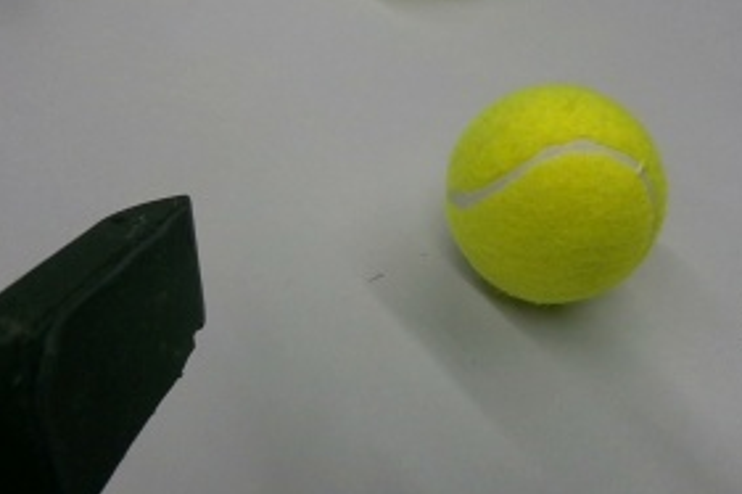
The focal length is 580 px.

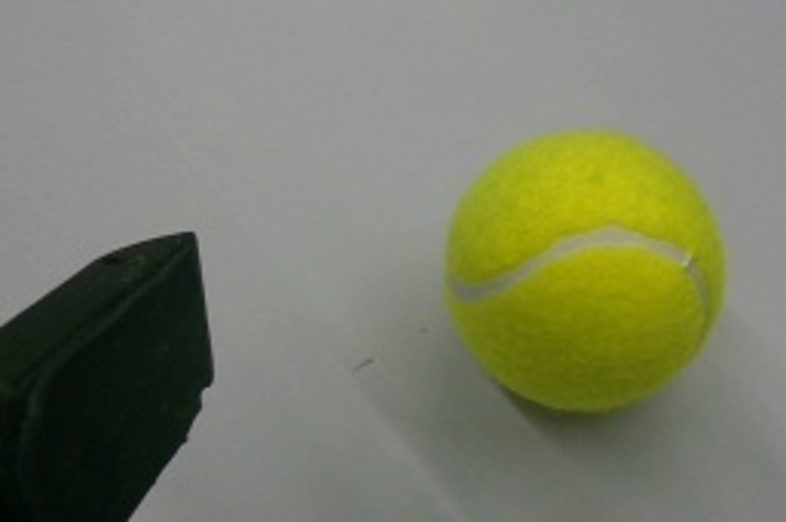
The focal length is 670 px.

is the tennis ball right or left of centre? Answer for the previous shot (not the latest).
right
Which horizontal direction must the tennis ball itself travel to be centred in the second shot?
left
